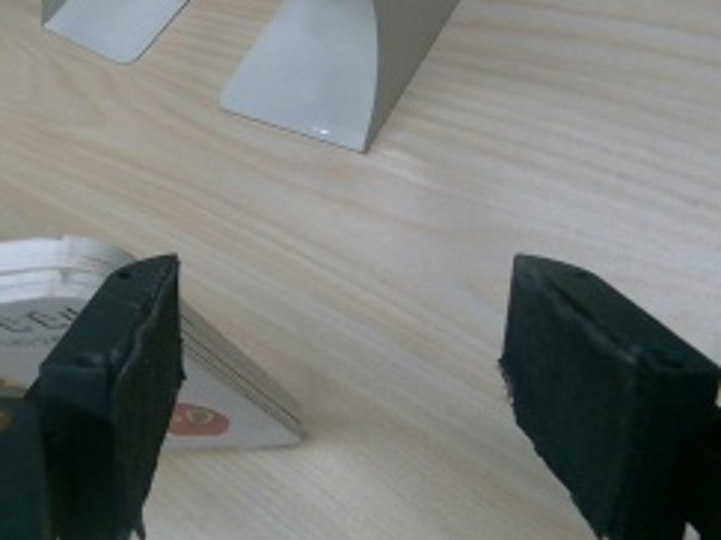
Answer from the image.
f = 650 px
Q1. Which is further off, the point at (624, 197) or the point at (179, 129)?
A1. The point at (179, 129)

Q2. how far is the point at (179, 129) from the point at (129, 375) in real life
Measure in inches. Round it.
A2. About 10in

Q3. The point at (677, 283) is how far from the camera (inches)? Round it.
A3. About 8in

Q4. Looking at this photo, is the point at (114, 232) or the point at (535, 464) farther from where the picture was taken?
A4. The point at (114, 232)

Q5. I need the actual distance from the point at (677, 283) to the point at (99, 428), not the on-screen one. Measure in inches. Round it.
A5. About 8in

